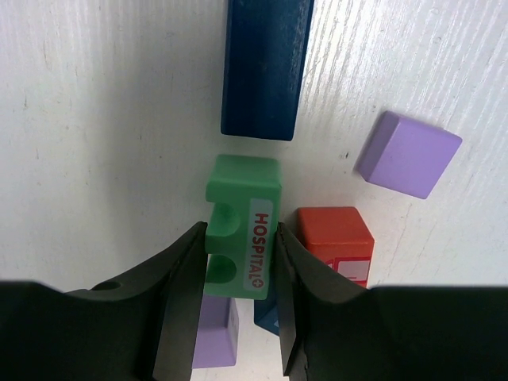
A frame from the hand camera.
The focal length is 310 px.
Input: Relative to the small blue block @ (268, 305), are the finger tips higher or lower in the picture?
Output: higher
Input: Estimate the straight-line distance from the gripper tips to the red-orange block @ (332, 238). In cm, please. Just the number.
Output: 4.3
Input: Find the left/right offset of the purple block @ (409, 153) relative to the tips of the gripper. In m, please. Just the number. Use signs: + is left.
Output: -0.071
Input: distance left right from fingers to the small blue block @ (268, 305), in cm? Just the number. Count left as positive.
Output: -1.3
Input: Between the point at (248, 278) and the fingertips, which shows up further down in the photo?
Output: the point at (248, 278)
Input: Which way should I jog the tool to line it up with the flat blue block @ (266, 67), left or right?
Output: right
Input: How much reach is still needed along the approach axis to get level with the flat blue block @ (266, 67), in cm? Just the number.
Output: 2.7
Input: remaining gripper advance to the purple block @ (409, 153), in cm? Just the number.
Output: 1.4
